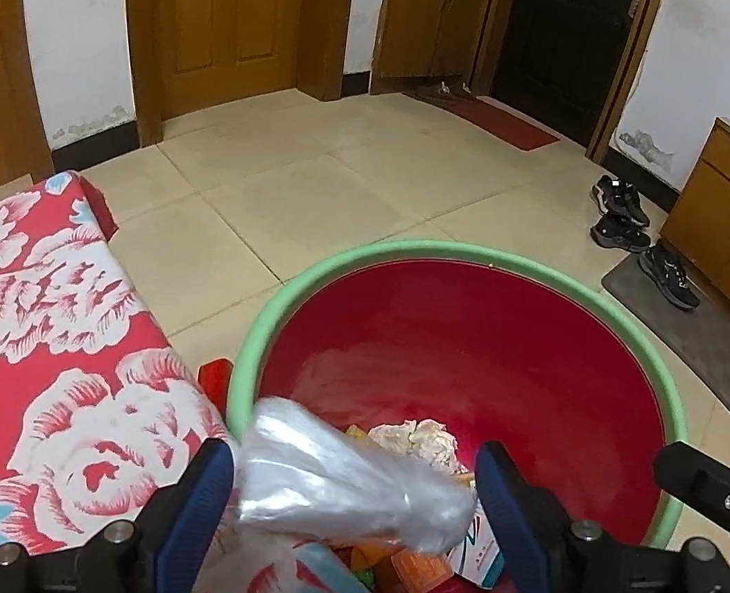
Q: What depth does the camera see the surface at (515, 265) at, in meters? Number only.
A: 0.275
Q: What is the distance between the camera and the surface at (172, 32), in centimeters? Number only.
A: 138.3
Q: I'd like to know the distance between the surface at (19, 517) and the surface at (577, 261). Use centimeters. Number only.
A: 139.2
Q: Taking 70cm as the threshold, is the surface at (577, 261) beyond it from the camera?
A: Yes
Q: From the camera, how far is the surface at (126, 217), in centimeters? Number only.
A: 112.6
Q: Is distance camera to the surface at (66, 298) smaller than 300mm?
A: Yes
